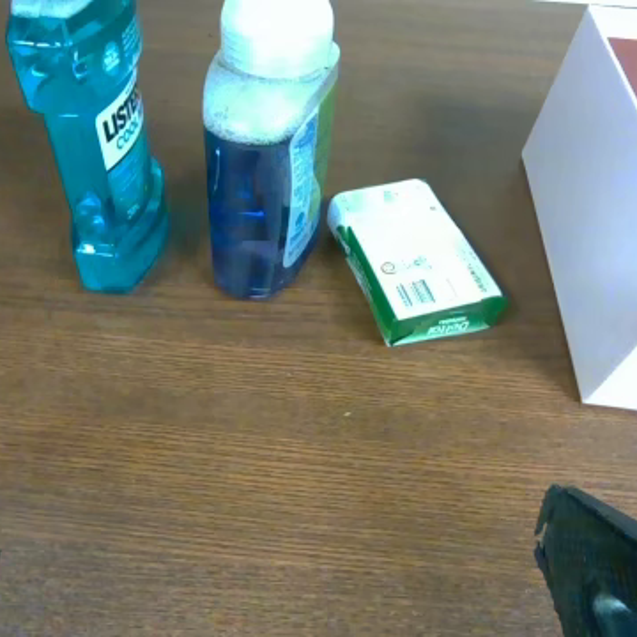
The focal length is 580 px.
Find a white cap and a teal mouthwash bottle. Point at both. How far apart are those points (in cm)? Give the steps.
White cap: at (276, 32), depth: about 20.3 cm
Teal mouthwash bottle: at (71, 36), depth: about 18.8 cm
Offset across the image: about 6.8 cm
Depth offset = 20.3 - 18.8 = 1.5 cm
Total distance = sqrt(offset across the image^2 + depth offset^2) = sqrt(6.8^2 + 1.5^2) = 7.0 cm
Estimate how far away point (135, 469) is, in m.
0.230
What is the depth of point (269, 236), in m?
0.256
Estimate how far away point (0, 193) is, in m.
0.333
